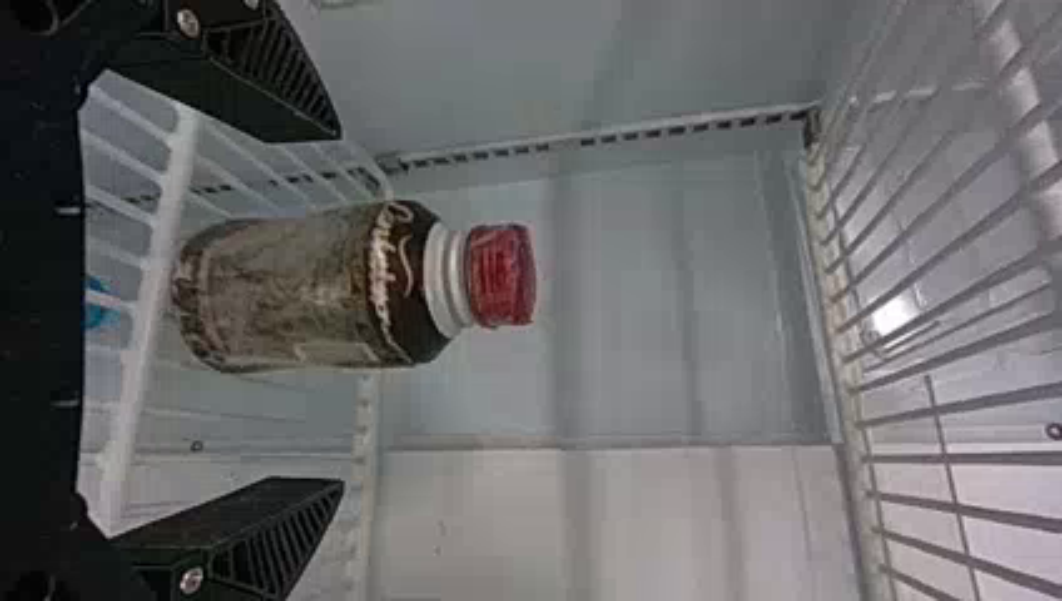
Q1. For my lab report, what is the width of the bottle at pixel x=349, y=286?
A1. 57 mm.

Q2. Give me the range from the camera to the bottle at pixel x=349, y=286.
A2. 181 mm.

Q3. What length does the bottle at pixel x=349, y=286 have?
A3. 131 mm.

